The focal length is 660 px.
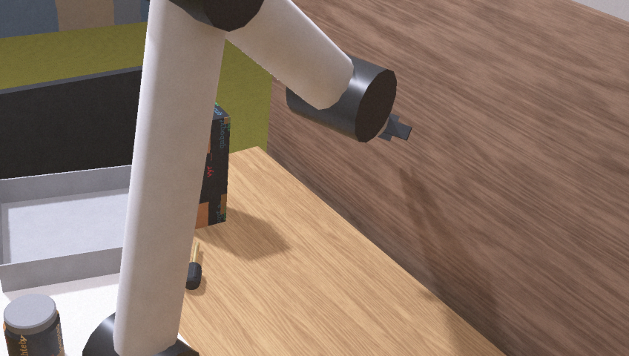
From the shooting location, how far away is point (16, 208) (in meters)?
1.14

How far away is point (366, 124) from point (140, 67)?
0.80 meters

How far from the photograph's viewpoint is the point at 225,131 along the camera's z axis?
1.07 metres

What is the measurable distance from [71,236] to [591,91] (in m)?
0.81

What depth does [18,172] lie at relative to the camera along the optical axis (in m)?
1.36

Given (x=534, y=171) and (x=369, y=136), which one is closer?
(x=369, y=136)

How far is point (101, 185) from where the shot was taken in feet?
3.94

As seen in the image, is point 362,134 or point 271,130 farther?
point 271,130

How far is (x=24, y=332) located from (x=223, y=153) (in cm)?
42.0

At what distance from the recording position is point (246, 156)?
1368 millimetres

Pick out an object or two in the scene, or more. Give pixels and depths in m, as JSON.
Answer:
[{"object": "screwdriver", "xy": [194, 270], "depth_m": 1.021}, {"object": "jar", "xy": [33, 327], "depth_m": 0.805}]

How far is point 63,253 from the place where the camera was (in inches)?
41.55

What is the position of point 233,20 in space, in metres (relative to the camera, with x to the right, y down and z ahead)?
(-0.071, -0.139, 0.584)

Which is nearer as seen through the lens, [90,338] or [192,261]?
[90,338]

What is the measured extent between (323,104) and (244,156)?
0.63 m

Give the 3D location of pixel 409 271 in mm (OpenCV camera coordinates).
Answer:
(167, 163, 1159)

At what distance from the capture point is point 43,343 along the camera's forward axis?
2.700ft

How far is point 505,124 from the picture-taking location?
0.91 metres
